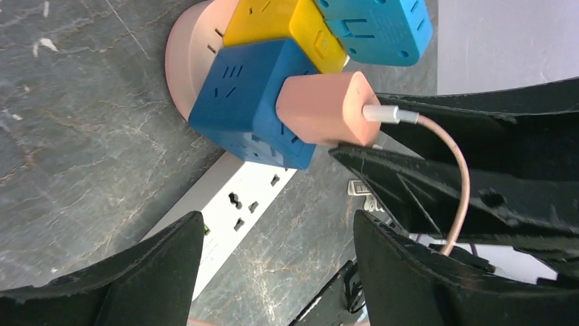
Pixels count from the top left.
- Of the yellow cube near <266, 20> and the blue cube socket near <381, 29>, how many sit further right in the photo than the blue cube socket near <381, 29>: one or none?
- none
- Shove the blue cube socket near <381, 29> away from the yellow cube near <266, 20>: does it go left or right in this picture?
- right
